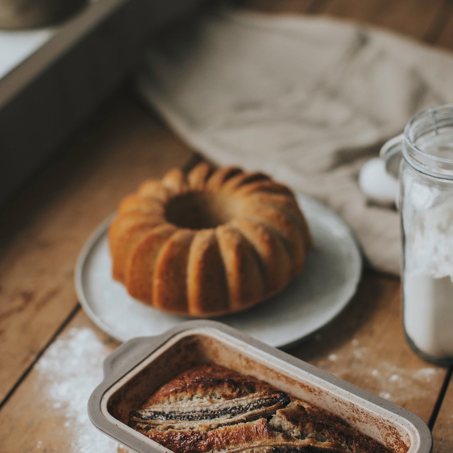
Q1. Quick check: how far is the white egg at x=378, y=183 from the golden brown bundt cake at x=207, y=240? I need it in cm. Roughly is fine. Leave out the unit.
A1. 21

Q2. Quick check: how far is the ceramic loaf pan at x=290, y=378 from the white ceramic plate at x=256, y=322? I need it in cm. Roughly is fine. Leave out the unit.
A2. 15

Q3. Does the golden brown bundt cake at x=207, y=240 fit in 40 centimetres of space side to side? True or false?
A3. True.

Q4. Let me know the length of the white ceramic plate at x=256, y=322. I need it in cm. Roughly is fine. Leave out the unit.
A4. 26

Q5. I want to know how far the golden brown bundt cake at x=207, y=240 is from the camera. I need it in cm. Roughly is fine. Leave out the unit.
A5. 91

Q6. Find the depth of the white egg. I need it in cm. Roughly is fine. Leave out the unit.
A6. 104

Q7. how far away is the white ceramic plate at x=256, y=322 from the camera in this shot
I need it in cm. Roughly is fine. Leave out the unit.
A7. 93

